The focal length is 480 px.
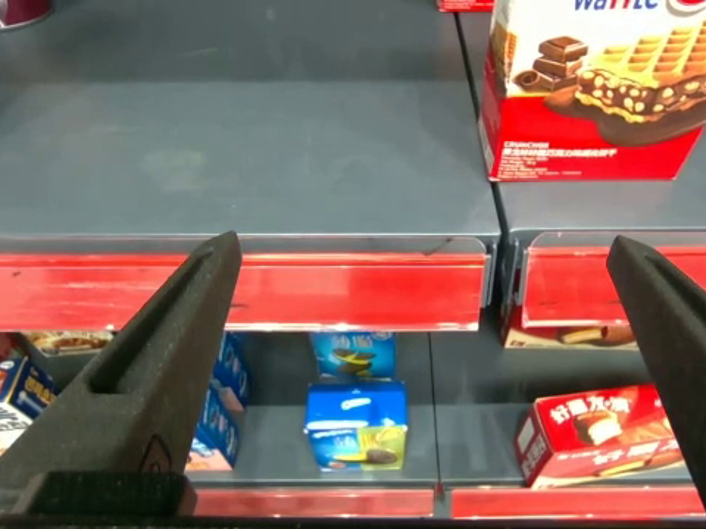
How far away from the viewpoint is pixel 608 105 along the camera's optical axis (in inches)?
7.99

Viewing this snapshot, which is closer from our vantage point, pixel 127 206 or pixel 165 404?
pixel 165 404

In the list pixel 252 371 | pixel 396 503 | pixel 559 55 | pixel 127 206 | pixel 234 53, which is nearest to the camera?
pixel 559 55

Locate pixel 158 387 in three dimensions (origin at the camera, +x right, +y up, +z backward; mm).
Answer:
(-31, -20, -81)

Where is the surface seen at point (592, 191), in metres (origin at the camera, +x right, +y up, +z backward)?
(0.119, 0.036, -0.230)

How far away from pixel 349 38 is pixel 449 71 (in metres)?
0.08

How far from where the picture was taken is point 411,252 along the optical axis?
22.0cm

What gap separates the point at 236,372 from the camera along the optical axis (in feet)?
1.88

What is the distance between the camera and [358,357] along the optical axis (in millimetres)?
570

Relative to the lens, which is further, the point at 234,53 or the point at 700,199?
the point at 234,53

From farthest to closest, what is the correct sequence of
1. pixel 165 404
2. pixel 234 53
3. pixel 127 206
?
pixel 234 53 → pixel 127 206 → pixel 165 404

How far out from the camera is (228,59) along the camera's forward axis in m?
0.34

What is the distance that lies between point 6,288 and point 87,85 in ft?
0.51

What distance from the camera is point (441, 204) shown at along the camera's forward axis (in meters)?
0.23

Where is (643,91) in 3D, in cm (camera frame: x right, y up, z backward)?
(12.6, 7.5, -19.7)

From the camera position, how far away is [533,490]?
0.51 metres

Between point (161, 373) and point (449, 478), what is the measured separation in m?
0.52

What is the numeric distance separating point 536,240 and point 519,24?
0.09 m

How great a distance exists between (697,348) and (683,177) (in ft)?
0.63

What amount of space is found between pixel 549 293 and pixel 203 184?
0.595 ft

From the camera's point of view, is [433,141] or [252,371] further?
[252,371]

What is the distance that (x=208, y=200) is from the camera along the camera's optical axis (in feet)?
0.81

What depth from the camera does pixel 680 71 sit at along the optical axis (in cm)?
19.0
